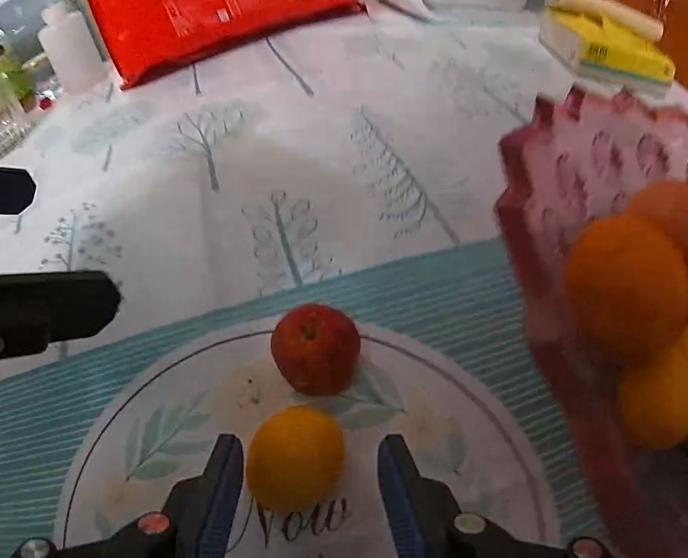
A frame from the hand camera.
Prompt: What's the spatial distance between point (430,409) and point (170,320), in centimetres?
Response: 12 centimetres

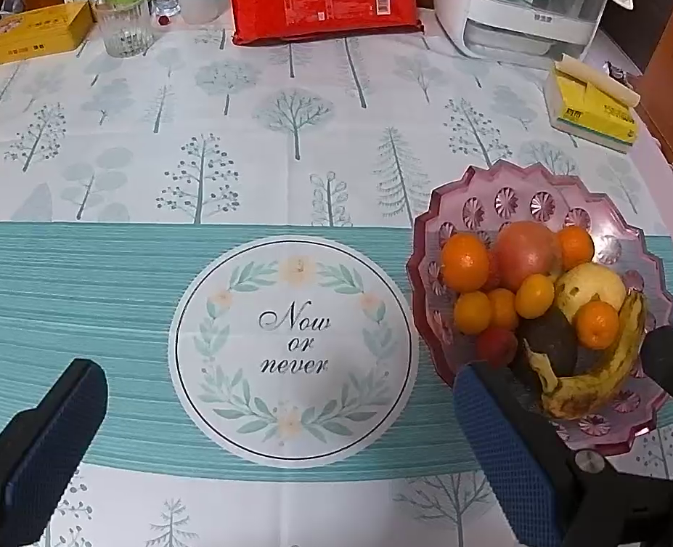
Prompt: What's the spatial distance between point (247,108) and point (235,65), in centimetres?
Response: 10 centimetres

